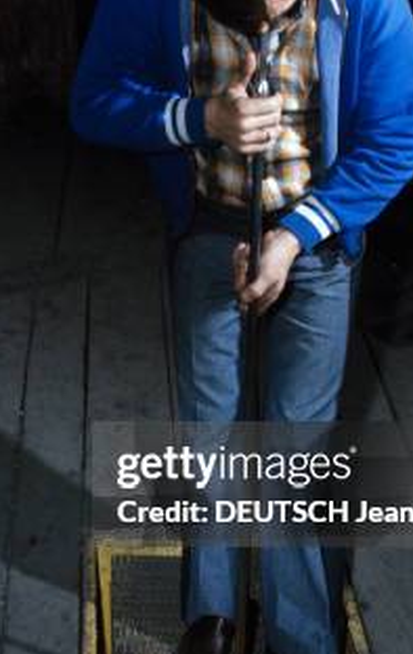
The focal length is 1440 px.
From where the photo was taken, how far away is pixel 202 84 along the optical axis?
2.25 metres

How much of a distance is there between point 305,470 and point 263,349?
0.22 meters

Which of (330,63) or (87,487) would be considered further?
(87,487)

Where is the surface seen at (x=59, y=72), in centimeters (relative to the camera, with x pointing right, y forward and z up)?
(-58, 563, 100)

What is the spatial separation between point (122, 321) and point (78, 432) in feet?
1.97

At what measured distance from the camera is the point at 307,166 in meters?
2.29

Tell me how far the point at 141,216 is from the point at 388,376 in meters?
1.29

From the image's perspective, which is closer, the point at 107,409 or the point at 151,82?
the point at 151,82

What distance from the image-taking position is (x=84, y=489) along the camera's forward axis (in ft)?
10.5

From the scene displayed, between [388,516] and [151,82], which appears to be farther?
[388,516]

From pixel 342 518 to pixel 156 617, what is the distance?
1.61ft

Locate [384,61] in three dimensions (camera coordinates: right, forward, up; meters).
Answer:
(0.27, 2.15, 0.40)

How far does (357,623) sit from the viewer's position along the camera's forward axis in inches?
110

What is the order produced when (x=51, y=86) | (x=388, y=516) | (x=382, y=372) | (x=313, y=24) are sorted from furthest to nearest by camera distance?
(x=51, y=86) > (x=382, y=372) > (x=388, y=516) > (x=313, y=24)

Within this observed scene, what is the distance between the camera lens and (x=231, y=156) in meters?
2.27

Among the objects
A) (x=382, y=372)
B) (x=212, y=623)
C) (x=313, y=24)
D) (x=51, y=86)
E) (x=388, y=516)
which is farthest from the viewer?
(x=51, y=86)

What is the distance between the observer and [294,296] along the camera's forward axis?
2.32 m

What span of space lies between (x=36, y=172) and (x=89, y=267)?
0.89 meters

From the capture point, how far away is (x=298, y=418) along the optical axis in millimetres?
2380

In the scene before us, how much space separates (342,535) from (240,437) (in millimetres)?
665

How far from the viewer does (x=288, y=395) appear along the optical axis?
2367 millimetres

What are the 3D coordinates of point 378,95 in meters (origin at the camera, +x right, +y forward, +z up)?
(0.26, 2.19, 0.35)

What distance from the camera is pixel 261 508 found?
2459 mm
